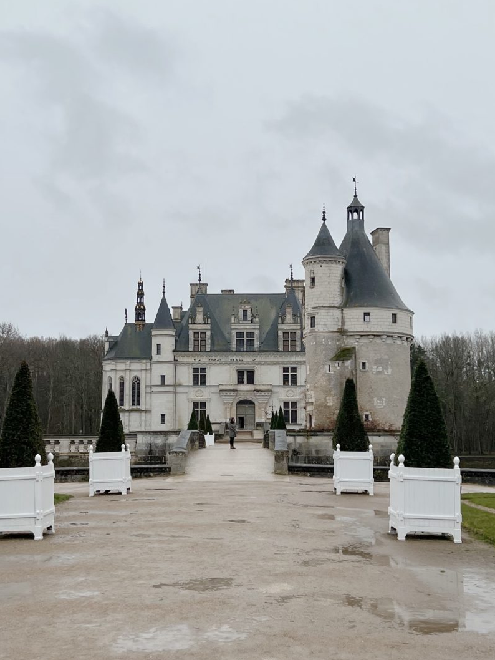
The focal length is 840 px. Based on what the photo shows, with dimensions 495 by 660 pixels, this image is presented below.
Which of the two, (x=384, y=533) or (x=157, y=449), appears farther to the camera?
(x=157, y=449)

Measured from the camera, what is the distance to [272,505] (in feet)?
65.2

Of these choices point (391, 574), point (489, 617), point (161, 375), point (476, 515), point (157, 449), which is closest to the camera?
point (489, 617)

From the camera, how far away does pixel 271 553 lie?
494 inches

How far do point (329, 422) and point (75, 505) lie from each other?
2753cm

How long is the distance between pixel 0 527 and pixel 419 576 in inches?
295

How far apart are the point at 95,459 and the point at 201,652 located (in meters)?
17.1

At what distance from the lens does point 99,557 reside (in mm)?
12312

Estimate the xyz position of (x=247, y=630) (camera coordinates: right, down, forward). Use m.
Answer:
(0.00, 2.81, 7.83)

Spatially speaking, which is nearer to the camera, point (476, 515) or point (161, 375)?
point (476, 515)

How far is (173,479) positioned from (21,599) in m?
20.3

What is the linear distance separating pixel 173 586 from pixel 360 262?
135 ft

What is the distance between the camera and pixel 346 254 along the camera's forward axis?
50.8 meters

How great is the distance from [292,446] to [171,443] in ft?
20.3

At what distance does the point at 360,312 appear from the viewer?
4785 cm

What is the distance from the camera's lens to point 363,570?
11289 mm

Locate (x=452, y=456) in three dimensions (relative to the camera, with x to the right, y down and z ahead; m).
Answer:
(4.15, 2.57, 17.09)

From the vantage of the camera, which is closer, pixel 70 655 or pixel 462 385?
pixel 70 655

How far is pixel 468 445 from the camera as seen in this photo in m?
70.7

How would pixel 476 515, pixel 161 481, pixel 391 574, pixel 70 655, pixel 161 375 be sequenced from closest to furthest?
1. pixel 70 655
2. pixel 391 574
3. pixel 476 515
4. pixel 161 481
5. pixel 161 375

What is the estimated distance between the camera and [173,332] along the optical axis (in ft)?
196

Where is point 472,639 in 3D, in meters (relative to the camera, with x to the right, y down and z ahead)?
(2.07, 2.84, 7.74)

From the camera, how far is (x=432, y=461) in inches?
642
